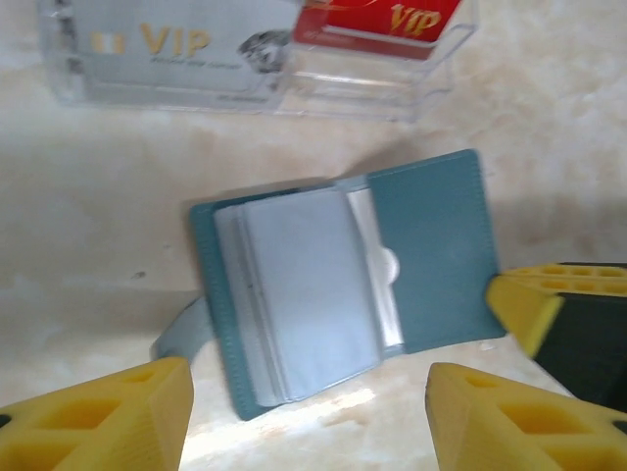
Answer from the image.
Q1. Could you estimate how far the surface at (376, 410) is from the camera? Answer in a sentence.
A1. Along the camera's viewing axis, the surface at (376, 410) is 21 cm out.

Q2. Compute the depth of the surface at (354, 316) in camera coordinates. Answer in a sentence.
A2. The distance between the camera and the surface at (354, 316) comes out to 20 cm.

Q3. Is the surface at (72, 288) nearer to the point the photo was taken from than the surface at (325, 56)?
A3. Yes.

